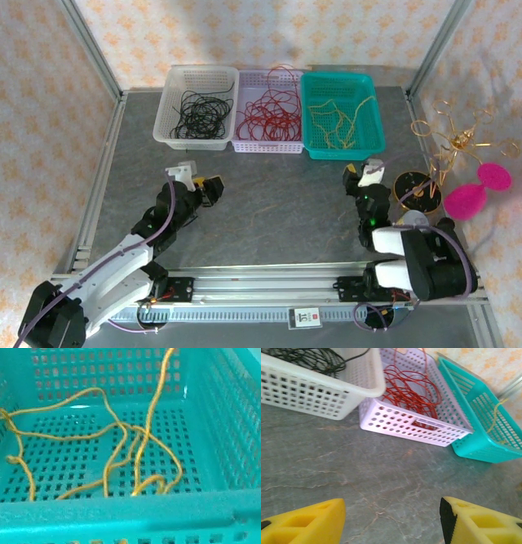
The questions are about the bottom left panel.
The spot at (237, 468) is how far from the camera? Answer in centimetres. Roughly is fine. Approx. 27 centimetres.
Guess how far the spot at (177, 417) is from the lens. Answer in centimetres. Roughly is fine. Approx. 42 centimetres.
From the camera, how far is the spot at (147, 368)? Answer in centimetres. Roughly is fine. Approx. 45 centimetres.
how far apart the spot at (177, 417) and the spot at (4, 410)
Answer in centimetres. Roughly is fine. Approx. 18 centimetres.
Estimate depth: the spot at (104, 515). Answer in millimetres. Approx. 137 millimetres.
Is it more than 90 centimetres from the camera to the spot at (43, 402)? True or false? False.
